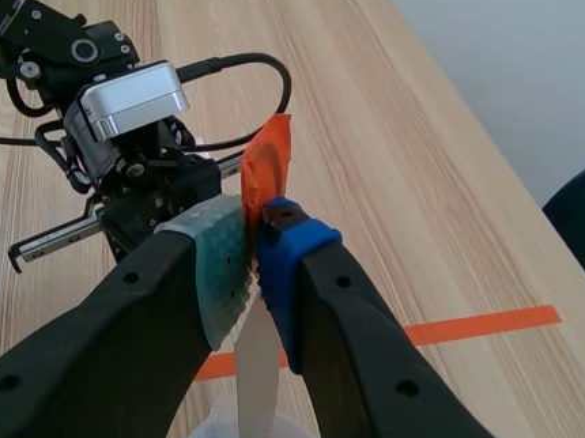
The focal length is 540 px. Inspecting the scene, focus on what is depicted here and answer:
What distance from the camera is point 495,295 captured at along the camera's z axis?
512 millimetres

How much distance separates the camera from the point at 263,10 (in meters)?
0.806

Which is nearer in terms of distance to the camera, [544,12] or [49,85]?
[49,85]

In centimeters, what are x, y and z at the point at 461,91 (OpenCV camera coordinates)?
(36.2, -27.2, 112.2)

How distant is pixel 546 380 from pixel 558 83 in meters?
0.720

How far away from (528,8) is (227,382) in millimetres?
878

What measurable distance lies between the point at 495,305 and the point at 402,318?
9.9 cm

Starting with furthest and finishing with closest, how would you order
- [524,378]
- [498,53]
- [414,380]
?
[498,53], [524,378], [414,380]

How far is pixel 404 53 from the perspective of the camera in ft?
2.579

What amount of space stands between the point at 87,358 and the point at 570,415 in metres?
0.474

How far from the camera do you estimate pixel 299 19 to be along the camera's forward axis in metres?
0.804

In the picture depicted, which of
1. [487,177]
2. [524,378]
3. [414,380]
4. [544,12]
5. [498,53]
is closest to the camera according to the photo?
[414,380]

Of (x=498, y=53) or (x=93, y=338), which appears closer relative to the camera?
(x=93, y=338)

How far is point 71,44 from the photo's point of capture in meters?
0.305

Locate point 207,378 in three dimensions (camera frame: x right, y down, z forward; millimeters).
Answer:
(-66, 124, 415)

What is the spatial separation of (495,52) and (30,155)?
0.867 metres

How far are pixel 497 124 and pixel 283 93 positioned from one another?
2.185ft

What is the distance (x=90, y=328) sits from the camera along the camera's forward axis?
0.249 feet

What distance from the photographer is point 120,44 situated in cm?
31.7

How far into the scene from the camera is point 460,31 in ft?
3.438

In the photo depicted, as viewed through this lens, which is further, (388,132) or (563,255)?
(388,132)

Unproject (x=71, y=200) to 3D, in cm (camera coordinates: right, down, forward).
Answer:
(-21.1, -1.8, 51.1)

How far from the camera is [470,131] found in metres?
0.681
